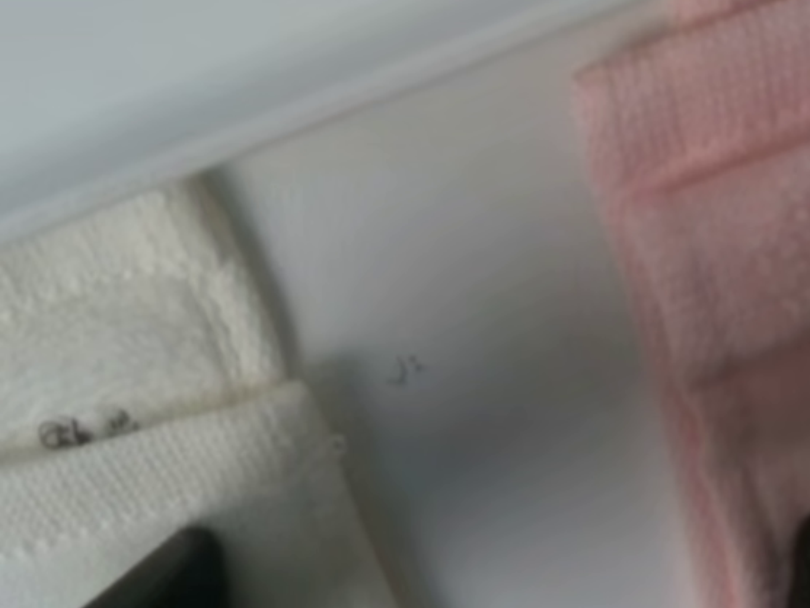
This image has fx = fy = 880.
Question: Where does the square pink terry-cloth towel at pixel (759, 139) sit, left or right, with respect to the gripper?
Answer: Right for the square pink terry-cloth towel at pixel (759, 139).

